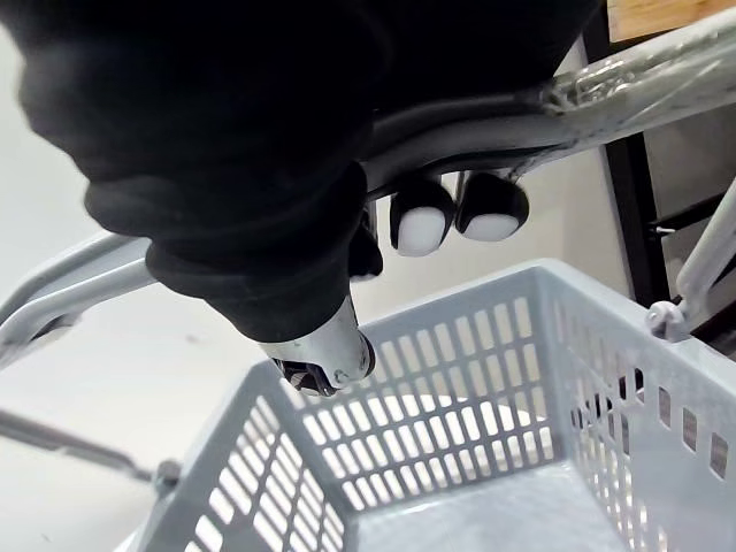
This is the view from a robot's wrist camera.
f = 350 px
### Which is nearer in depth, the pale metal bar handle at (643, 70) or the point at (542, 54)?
the point at (542, 54)

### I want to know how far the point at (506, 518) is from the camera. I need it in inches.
12.6 inches

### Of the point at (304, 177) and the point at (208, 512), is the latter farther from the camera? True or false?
true

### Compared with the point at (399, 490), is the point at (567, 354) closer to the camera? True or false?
true

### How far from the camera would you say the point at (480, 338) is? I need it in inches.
12.4 inches

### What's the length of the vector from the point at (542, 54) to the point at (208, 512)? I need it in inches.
11.3 inches

